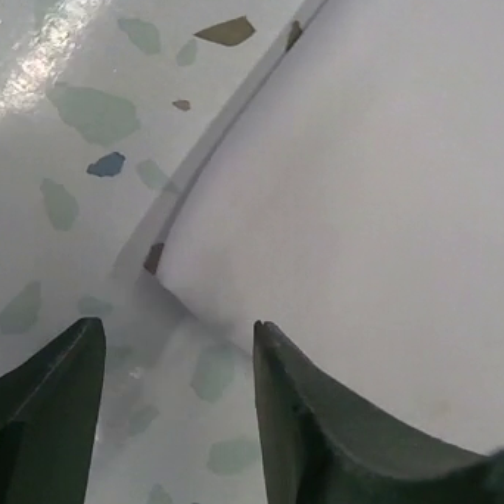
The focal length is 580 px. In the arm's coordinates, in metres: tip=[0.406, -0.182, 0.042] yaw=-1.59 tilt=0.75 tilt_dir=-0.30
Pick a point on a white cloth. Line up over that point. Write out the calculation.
White cloth: at (436, 198)
Going straight down, the gripper lands at: (155, 303)
Offset right in the picture ~ 0.101 m
Offset up in the picture ~ 0.030 m
Picture right, in the arm's axes = (cos(yaw), sin(yaw)) = (cos(-1.59), sin(-1.59)) = (-0.019, -1.000)
Picture up, in the arm's axes = (-sin(yaw), cos(yaw)) = (1.000, -0.019)
Move = offset right * picture right + offset up * picture up = 0.101 * (-0.019, -1.000) + 0.030 * (1.000, -0.019) = (0.028, -0.102) m
Target = tip + move = (0.406, -0.182) + (0.028, -0.102) = (0.434, -0.284) m
Distance to move = sqrt(0.028**2 + (-0.102)**2) = 0.106 m
Lined up before moving (within 0.02 m)? 0.106 >= 0.02, so no
